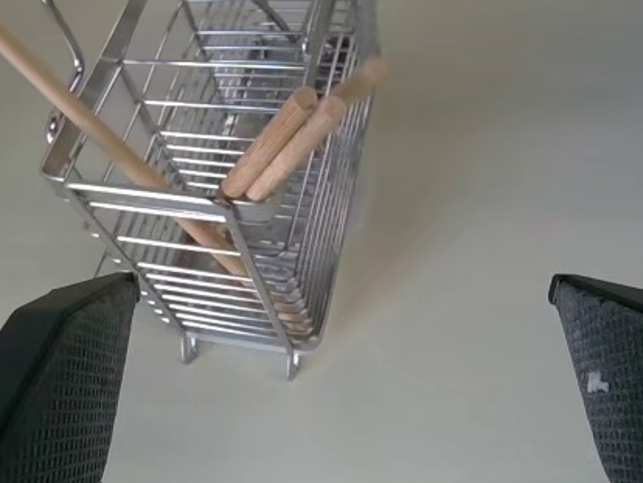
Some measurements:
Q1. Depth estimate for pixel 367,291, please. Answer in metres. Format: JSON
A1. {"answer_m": 0.317}

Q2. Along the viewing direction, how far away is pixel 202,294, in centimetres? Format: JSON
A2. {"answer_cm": 25.7}

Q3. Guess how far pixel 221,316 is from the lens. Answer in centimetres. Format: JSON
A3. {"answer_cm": 27.7}

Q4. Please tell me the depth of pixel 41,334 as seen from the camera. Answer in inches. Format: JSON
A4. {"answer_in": 2.8}

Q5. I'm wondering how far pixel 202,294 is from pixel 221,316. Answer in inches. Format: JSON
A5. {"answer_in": 1.0}

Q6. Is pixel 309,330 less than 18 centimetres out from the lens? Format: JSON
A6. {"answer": false}

